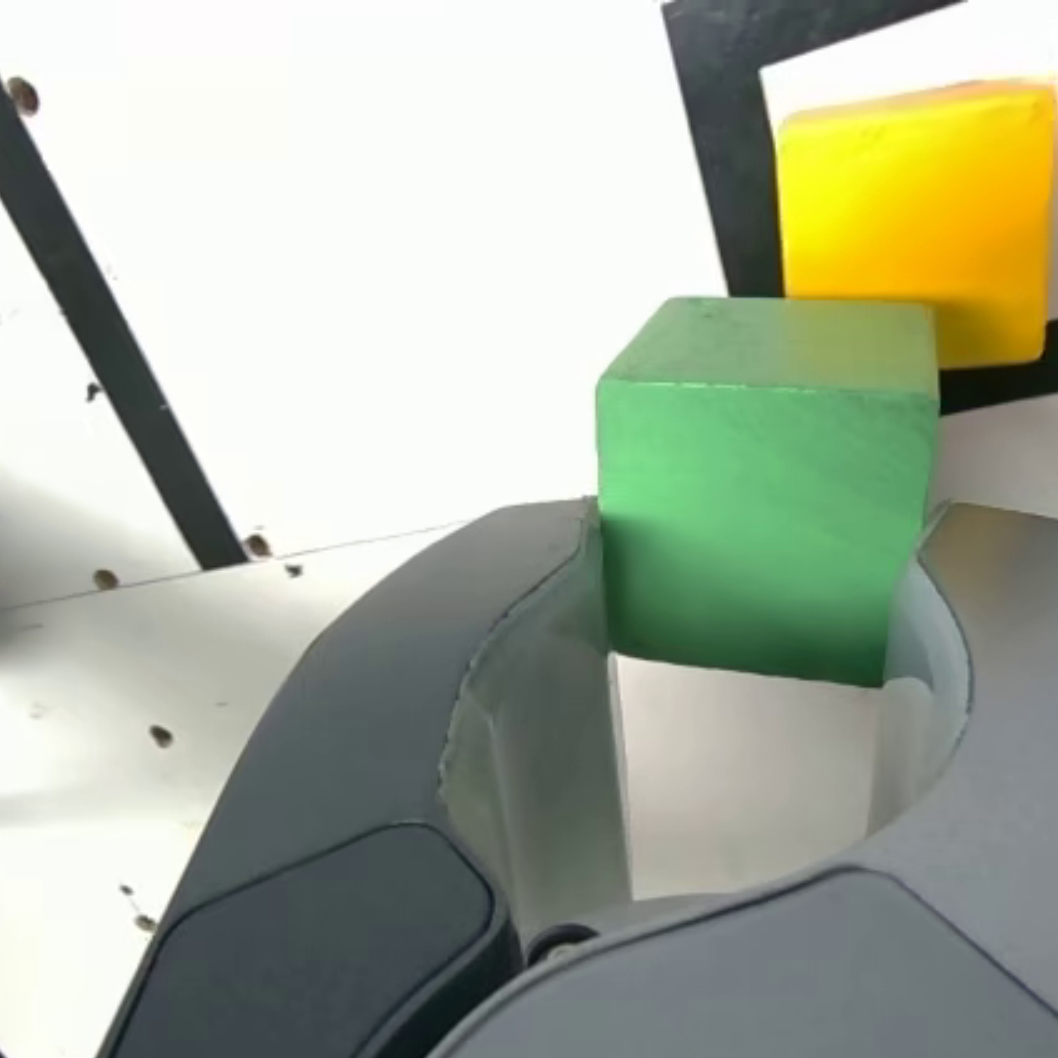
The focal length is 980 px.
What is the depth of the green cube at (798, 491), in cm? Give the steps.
Real size ≈ 3.6 cm
Endpoints: (598, 486), (926, 495)
Size in the image = sqrt((926 - 598)^2 + (495 - 486)^2) = 328 px
Distance = focal length * real size / size in the image = 980 * 3.6 / 328 = 10.8 cm
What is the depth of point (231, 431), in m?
0.293
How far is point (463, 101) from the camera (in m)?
0.232
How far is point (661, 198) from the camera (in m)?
0.233
